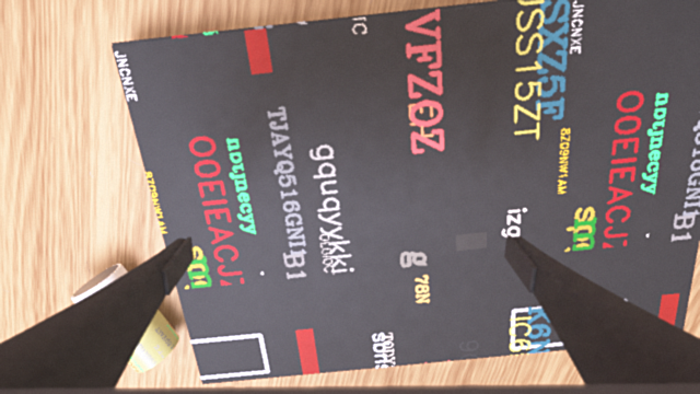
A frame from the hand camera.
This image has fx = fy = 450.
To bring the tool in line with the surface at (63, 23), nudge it left.
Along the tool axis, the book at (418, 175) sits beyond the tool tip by 47 mm.
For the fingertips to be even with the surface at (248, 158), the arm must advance 46 mm.
